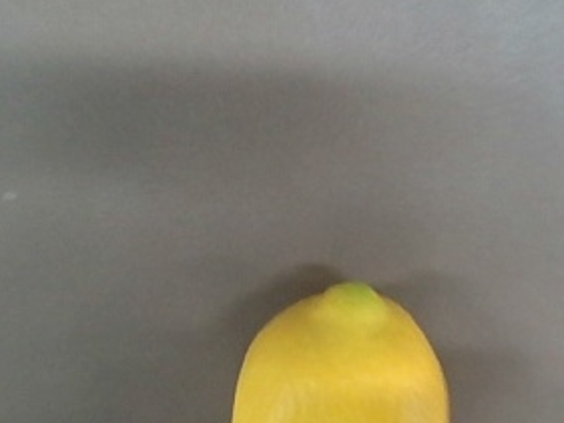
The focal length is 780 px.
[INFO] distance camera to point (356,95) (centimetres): 22.9
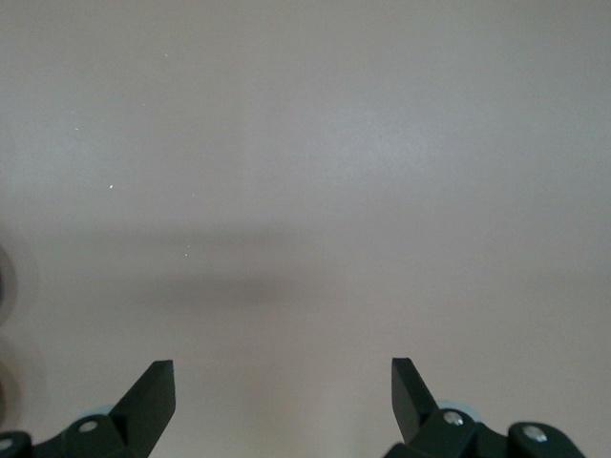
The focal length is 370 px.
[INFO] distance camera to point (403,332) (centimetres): 60.8
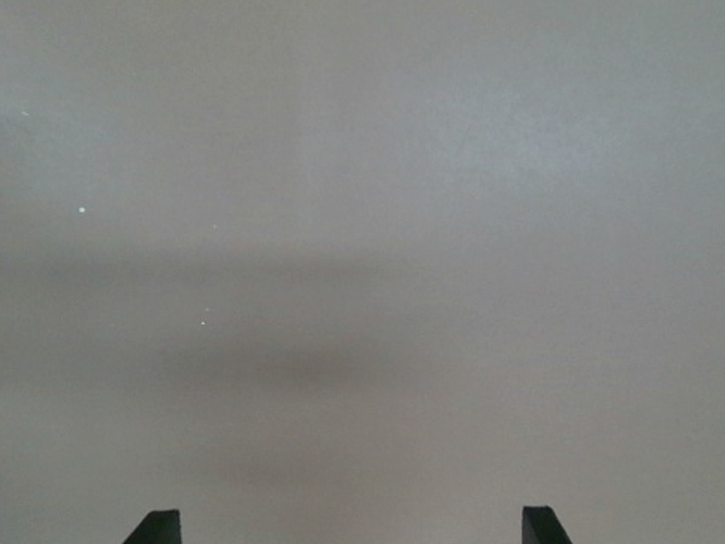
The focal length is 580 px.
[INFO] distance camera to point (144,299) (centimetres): 58.5
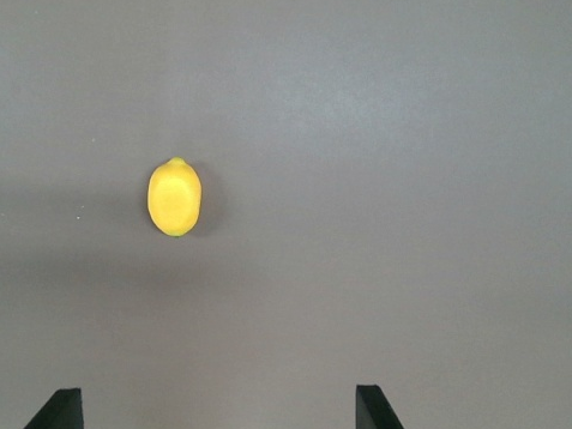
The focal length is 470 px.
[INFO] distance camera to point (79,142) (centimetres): 54.0
